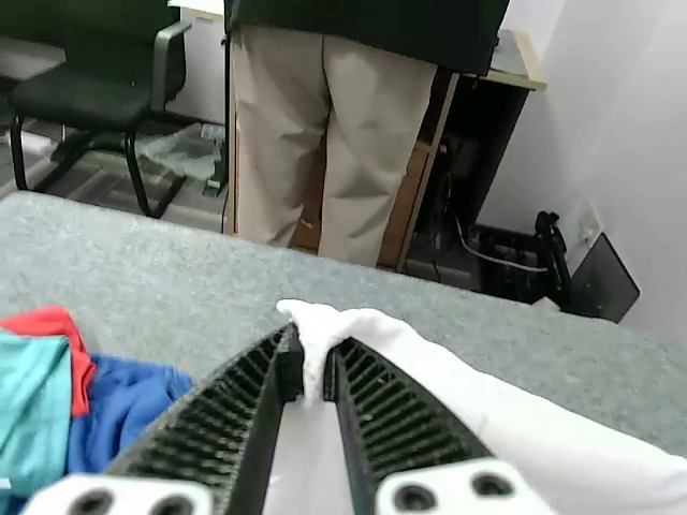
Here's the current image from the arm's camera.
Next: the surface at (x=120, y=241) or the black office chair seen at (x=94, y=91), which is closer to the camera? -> surface at (x=120, y=241)
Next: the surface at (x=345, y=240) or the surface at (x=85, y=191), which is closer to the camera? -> surface at (x=345, y=240)
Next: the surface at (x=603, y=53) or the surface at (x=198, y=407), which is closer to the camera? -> surface at (x=198, y=407)
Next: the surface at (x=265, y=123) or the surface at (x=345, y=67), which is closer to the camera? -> surface at (x=345, y=67)
